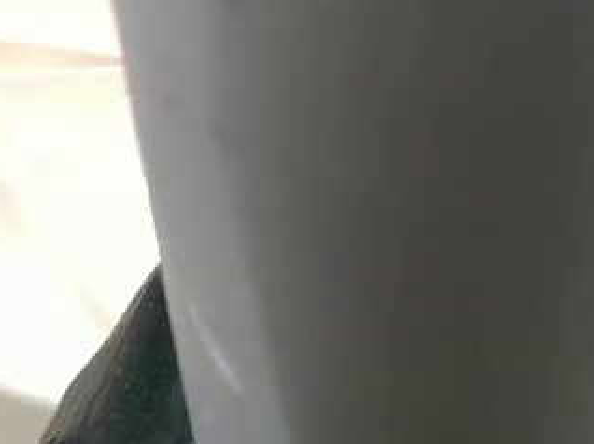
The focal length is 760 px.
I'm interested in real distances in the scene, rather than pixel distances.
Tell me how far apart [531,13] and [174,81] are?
0.025m

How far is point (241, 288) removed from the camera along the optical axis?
58 mm

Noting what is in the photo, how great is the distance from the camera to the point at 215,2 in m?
0.048

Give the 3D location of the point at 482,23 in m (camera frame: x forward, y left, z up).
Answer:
(0.043, -0.011, 0.012)

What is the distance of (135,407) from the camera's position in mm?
64

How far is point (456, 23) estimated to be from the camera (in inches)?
1.69

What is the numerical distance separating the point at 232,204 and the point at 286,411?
0.056 ft

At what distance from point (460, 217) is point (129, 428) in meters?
0.032

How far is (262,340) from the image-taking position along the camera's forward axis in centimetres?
5.9

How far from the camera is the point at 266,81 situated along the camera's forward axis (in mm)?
49

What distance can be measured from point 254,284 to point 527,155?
2.2cm

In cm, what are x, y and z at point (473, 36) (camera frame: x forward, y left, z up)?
(4.3, -1.0, 1.1)

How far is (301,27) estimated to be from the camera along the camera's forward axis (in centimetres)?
4.6

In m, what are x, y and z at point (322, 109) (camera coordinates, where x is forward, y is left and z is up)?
(0.048, -0.002, 0.007)

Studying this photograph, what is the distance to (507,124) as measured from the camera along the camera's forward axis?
0.045 m

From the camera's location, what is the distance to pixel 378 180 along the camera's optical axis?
4.9 centimetres

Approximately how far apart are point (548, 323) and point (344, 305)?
14 mm
